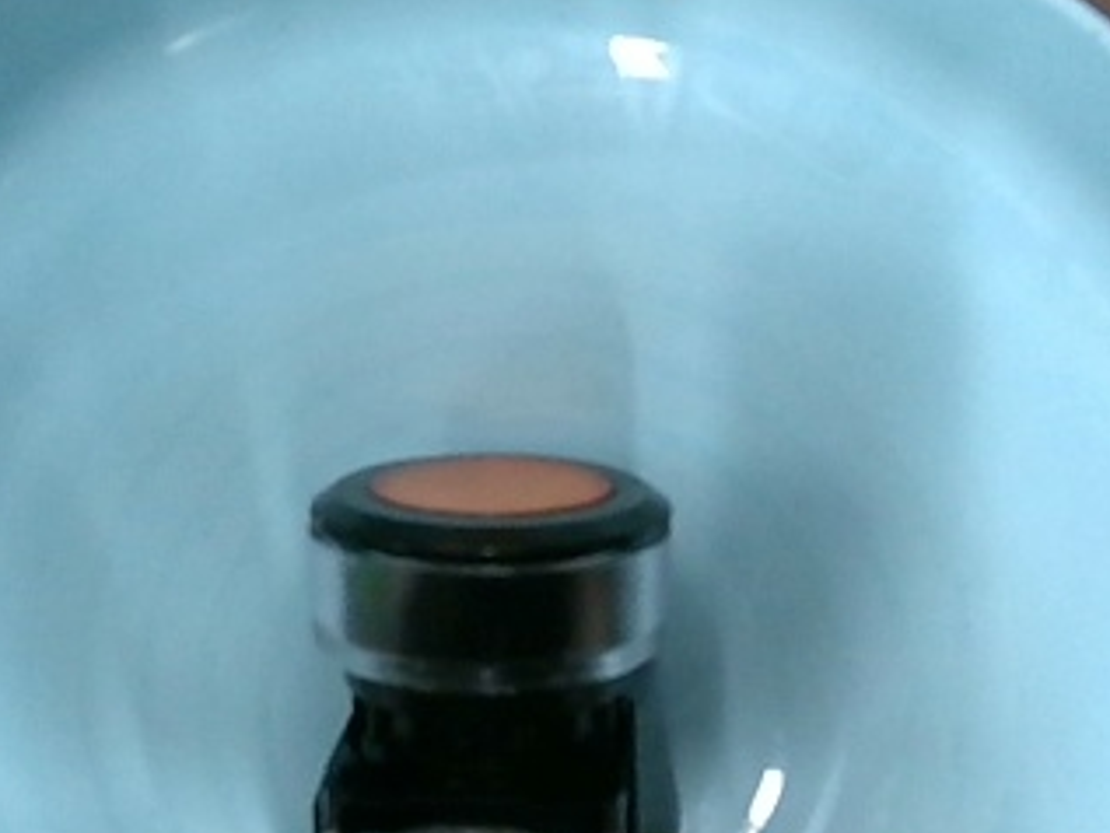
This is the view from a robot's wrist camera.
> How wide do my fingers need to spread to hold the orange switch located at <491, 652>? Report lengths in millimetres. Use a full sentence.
The span of the orange switch located at <491, 652> from edge to edge is 31 millimetres.
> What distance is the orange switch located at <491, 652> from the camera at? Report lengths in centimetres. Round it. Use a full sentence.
The orange switch located at <491, 652> lies at roughly 12 centimetres from the camera.
